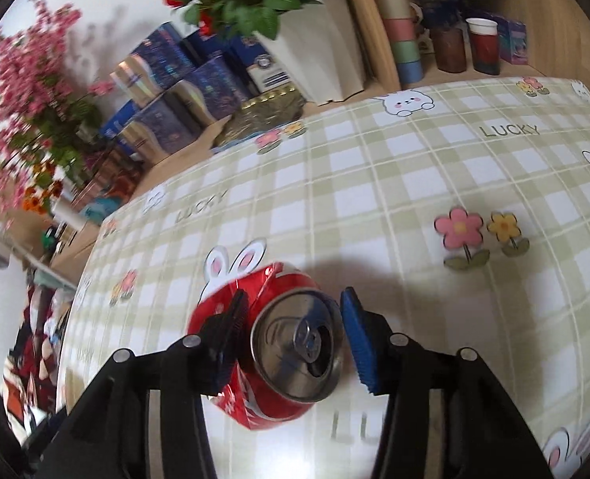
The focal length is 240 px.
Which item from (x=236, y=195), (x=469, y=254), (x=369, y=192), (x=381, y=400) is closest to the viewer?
(x=381, y=400)

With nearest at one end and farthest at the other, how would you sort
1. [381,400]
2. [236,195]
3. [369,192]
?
[381,400], [369,192], [236,195]

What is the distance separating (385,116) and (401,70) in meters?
0.166

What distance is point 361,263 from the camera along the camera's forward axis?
0.579 feet

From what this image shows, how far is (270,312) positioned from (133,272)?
318mm

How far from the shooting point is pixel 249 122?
0.477 metres

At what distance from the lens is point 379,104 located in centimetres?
28.1

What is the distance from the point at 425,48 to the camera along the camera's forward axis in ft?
1.230

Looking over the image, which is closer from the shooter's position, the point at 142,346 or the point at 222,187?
the point at 142,346

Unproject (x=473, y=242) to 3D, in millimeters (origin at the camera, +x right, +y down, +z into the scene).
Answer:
(131, 3, 144)

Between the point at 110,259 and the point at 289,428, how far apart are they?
44.7 cm

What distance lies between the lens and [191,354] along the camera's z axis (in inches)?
2.48

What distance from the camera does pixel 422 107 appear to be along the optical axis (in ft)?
0.810

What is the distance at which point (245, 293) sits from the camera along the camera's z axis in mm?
108

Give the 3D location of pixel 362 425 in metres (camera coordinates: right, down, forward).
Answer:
(0.041, 0.115, 0.113)

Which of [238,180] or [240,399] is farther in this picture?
[238,180]

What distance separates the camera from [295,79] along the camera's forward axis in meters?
0.362

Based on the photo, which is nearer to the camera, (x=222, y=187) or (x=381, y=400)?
(x=381, y=400)

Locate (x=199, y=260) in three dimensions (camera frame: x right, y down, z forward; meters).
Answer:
(-0.105, 0.024, 0.254)

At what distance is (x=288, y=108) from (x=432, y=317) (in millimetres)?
454

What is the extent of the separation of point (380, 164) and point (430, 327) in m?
0.158

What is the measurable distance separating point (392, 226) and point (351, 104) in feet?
0.718

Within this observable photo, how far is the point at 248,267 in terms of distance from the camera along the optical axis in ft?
0.719
